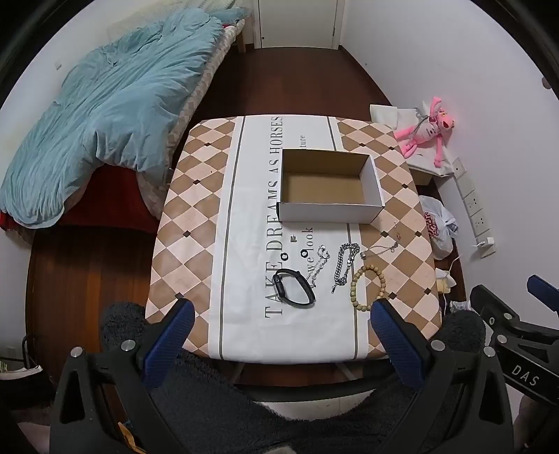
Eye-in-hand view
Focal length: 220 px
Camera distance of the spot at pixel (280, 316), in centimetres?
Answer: approximately 33 cm
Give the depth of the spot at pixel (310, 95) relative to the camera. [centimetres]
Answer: approximately 125 cm
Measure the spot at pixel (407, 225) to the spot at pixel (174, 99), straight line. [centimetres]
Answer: approximately 69 cm
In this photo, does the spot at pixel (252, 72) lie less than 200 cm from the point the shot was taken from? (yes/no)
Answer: yes
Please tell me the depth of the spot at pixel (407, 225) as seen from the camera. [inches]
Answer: approximately 15 in
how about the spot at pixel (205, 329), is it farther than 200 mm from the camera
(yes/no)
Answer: yes
